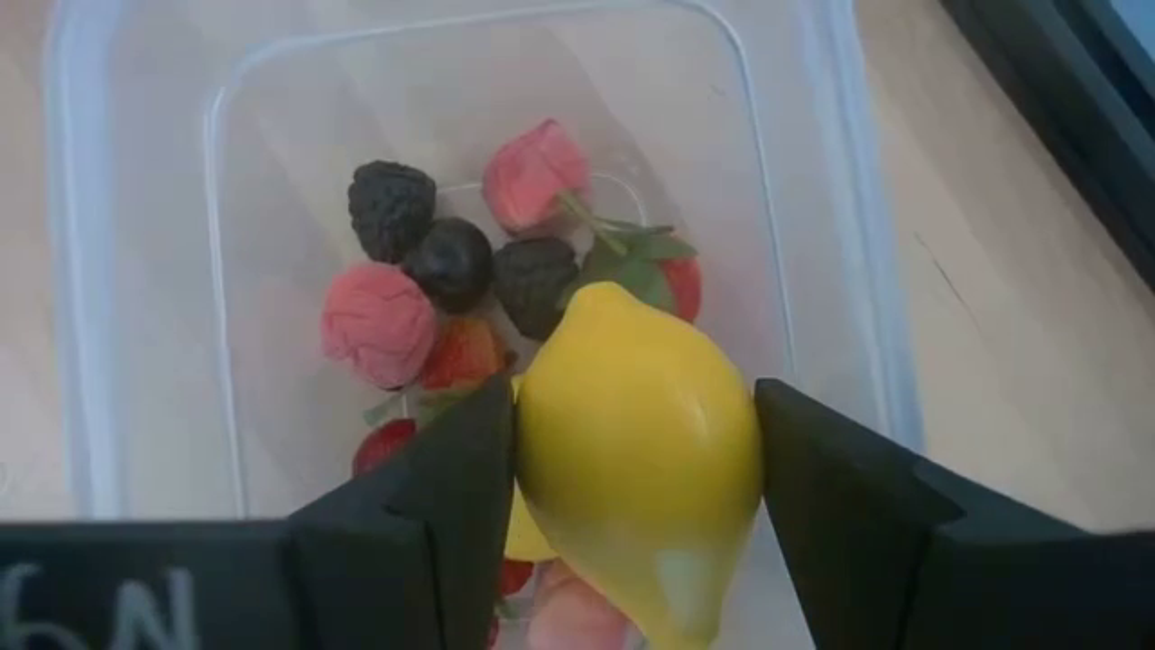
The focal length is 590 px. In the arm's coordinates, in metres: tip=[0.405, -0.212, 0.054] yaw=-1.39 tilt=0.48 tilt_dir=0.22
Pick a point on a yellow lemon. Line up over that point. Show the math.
Yellow lemon: at (636, 450)
Where the gripper would land: (633, 422)
Offset right in the picture ≈ -0.001 m
Offset up in the picture ≈ -0.003 m
Picture right, in the arm's axes = (cos(yaw), sin(yaw)) = (cos(-1.39), sin(-1.39)) = (0.180, -0.984)
Picture up, in the arm's axes = (-sin(yaw), cos(yaw)) = (0.984, 0.180)
Move = offset right · picture right + offset up · picture up = -0.001 · (0.180, -0.984) + (-0.003) · (0.984, 0.180) = (-0.003, 0.000) m
New position = tip + move = (0.405, -0.212) + (-0.003, 0.000) = (0.402, -0.212) m
Distance to move = √((-0.003)² + 0.000²) = 0.003 m
Lined up before moving (within 0.02 m)? 0.003 < 0.02, so yes
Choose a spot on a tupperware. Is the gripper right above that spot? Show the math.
Tupperware: at (127, 325)
Where the gripper would land: (633, 422)
Offset right in the picture ≈ -0.142 m
Offset up in the picture ≈ 0.025 m
Picture right, in the arm's axes = (cos(yaw), sin(yaw)) = (cos(-1.39), sin(-1.39)) = (0.180, -0.984)
Picture up, in the arm's axes = (-sin(yaw), cos(yaw)) = (0.984, 0.180)
Move = offset right · picture right + offset up · picture up = -0.142 · (0.180, -0.984) + 0.025 · (0.984, 0.180) = (-0.001, 0.144) m
New position = tip + move = (0.405, -0.212) + (-0.001, 0.144) = (0.404, -0.068) m
Distance to move = √((-0.001)² + 0.144²) = 0.144 m
Lined up (within 0.02 m)? 0.144 ≥ 0.02, so no
